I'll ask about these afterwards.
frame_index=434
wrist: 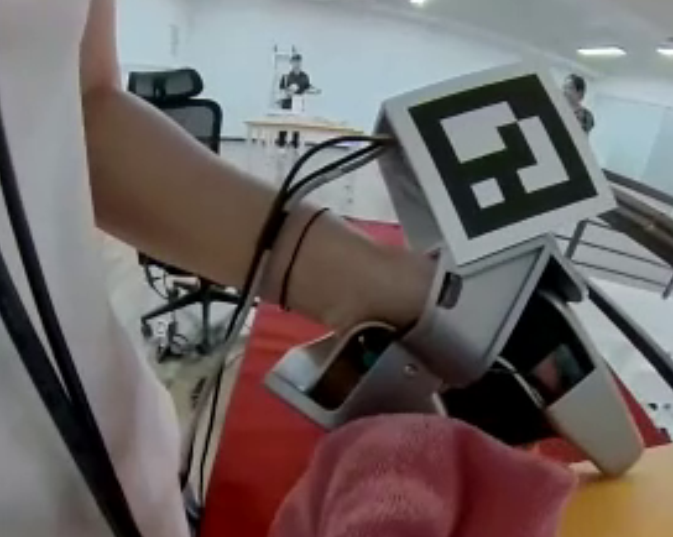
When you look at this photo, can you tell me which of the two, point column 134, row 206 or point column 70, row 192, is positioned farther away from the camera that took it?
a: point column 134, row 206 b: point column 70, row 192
a
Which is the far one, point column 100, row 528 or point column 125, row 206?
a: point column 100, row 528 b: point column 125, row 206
b
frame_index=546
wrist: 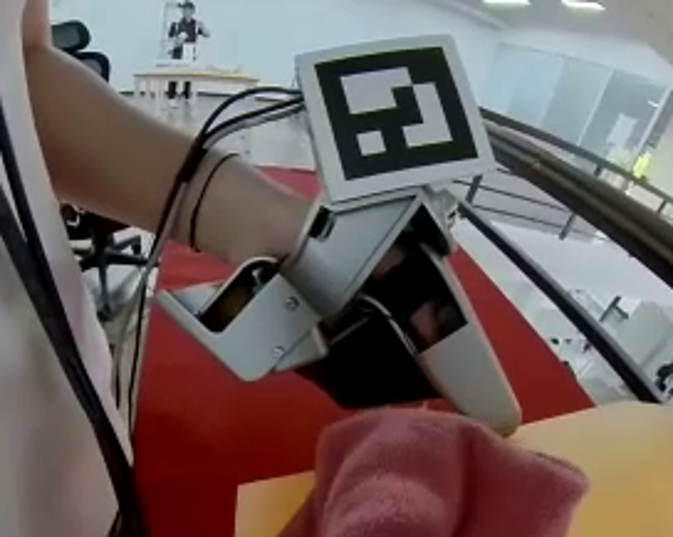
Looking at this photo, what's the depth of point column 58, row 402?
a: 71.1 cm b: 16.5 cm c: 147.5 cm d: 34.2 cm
b
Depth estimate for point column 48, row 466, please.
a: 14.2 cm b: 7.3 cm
a
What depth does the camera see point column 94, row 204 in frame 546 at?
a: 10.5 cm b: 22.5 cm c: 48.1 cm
b
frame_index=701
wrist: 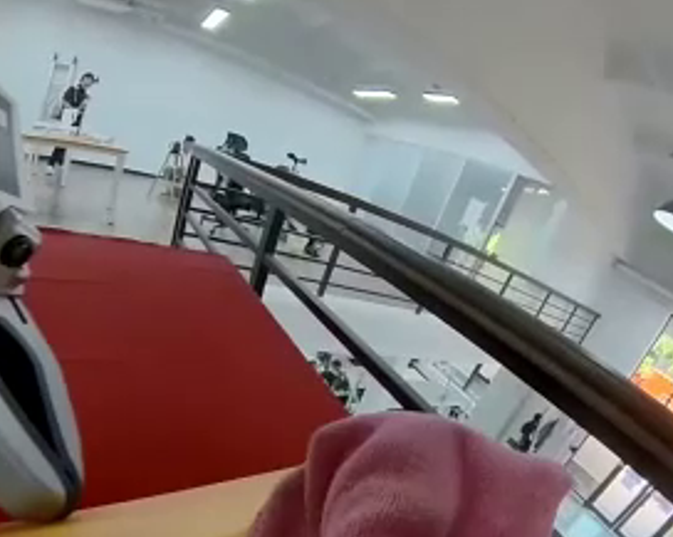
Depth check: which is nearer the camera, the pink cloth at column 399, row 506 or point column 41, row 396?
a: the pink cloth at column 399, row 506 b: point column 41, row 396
a
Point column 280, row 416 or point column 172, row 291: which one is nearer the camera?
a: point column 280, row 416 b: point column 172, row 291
a
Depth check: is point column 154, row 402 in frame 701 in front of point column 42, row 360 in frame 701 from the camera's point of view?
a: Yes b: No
b
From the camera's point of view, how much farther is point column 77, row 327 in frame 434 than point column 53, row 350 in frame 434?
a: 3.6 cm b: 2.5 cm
b
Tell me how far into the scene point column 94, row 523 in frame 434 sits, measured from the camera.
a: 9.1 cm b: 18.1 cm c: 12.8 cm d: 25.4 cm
c
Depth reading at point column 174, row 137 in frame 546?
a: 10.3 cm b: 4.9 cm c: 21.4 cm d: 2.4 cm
c
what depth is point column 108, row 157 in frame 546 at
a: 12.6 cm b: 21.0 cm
b
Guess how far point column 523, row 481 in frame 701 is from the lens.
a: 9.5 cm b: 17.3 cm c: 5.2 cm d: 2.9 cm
a
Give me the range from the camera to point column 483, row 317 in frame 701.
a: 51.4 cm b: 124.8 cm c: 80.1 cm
a
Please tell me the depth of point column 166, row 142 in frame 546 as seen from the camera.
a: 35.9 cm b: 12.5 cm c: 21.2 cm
c
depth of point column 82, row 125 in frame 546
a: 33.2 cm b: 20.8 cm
b
